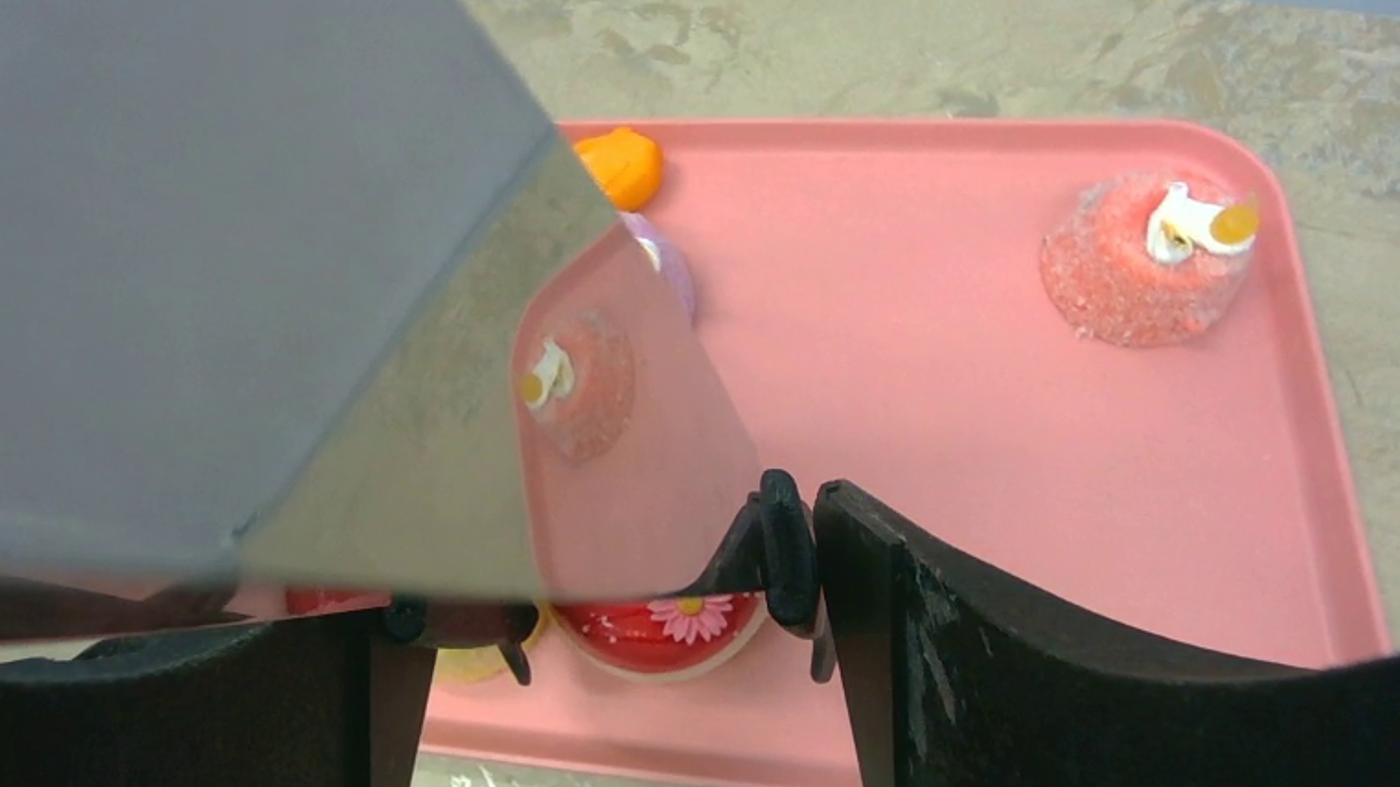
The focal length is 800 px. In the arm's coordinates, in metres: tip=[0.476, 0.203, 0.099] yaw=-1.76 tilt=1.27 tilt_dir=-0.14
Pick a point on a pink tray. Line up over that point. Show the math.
Pink tray: at (1136, 473)
Where the gripper would land: (684, 581)
Gap right in the image ≈ 0.135 m
Gap up in the image ≈ 0.029 m
Image right, in the arm's axes = (cos(yaw), sin(yaw)) = (cos(-1.76), sin(-1.76)) = (-0.188, -0.982)
Image up, in the arm's axes = (-sin(yaw), cos(yaw)) = (0.982, -0.188)
Move = gap right * image right + gap up * image up = 0.135 * (-0.188, -0.982) + 0.029 * (0.982, -0.188) = (0.003, -0.138) m
Target = tip + move = (0.476, 0.203) + (0.003, -0.138) = (0.479, 0.065) m
Length of the move = sqrt(0.003^2 + (-0.138)^2) = 0.138 m
Already lined up (within 0.02 m)? 0.138 >= 0.02, so no
